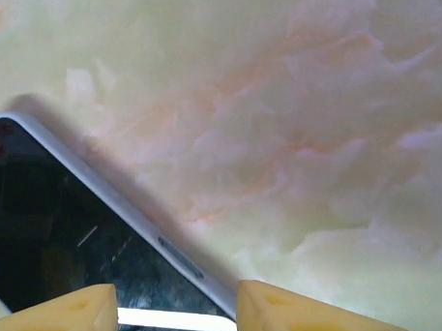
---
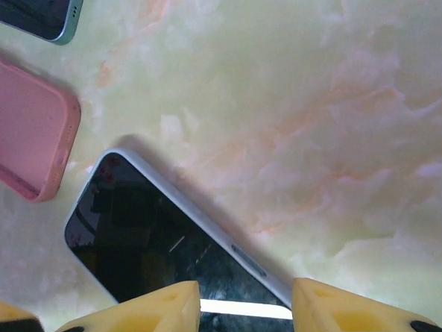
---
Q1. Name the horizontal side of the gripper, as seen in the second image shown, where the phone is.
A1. Left

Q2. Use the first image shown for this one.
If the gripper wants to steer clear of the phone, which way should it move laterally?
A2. Right

